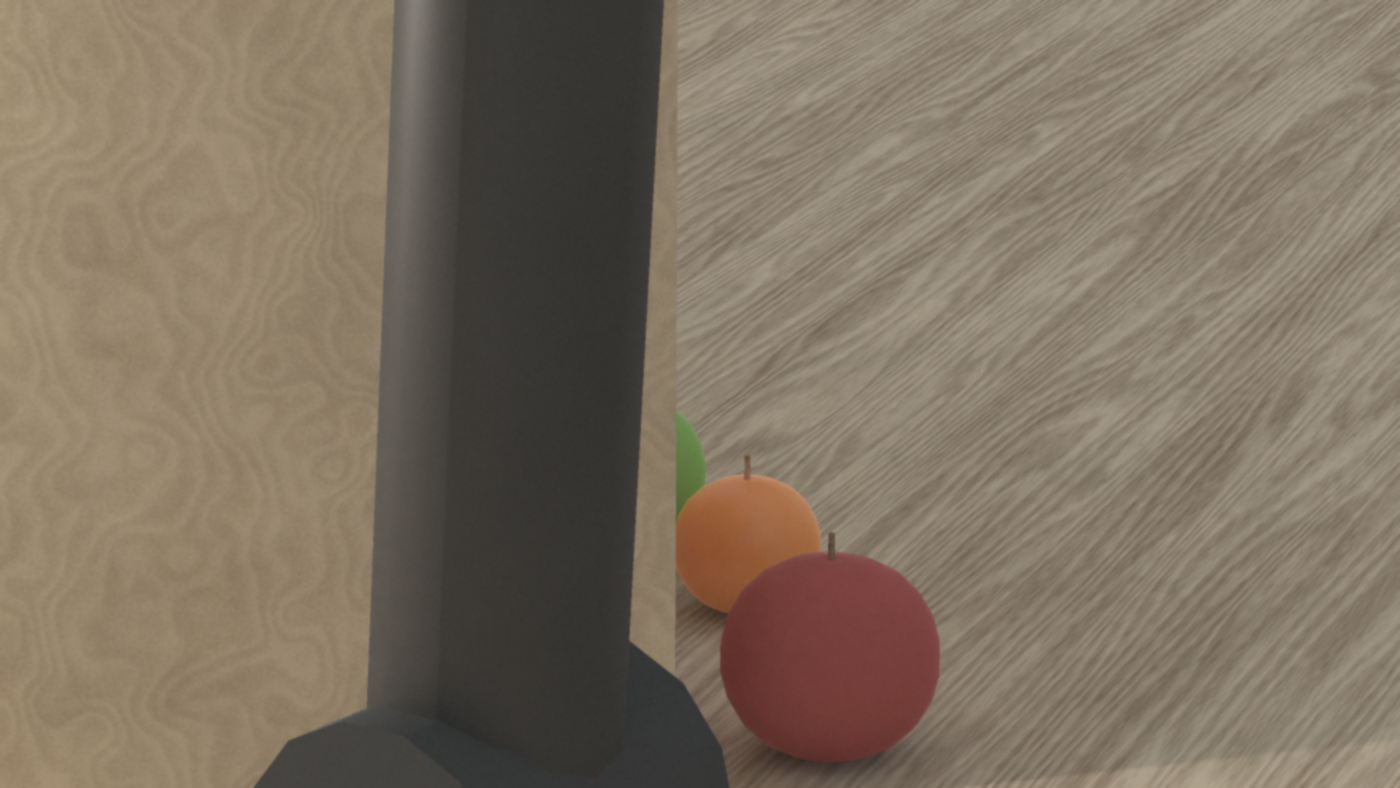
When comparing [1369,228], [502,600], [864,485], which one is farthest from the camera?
[1369,228]

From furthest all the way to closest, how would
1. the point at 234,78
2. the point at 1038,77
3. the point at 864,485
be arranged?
the point at 1038,77
the point at 864,485
the point at 234,78

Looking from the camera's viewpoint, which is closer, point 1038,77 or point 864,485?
point 864,485

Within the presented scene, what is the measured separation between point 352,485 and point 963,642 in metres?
0.353

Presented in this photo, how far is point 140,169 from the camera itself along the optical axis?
1.936 meters

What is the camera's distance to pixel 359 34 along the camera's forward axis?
6.375ft

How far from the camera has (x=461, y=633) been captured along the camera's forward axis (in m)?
1.644

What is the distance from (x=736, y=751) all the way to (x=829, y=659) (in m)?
0.072

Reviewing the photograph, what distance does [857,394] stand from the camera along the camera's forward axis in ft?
8.522

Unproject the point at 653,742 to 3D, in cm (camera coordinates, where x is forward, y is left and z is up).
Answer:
(169.5, 1.4, -10.5)

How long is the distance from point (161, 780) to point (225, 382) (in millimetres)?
147

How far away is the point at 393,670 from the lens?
1660 millimetres

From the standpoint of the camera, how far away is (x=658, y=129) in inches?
77.93

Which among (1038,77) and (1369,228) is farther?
(1038,77)

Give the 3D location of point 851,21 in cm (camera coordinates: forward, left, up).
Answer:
(339.1, -9.1, 22.4)

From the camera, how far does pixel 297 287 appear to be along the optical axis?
1.962m

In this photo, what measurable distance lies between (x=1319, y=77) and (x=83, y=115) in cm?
144.2

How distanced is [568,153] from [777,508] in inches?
26.40

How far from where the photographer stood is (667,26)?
1970 mm

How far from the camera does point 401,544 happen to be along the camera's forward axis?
164.7 centimetres

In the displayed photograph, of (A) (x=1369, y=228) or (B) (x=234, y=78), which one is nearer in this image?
(B) (x=234, y=78)

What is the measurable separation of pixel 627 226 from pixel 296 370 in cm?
37.1

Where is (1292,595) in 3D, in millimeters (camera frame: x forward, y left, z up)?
(2310, -242, -82)
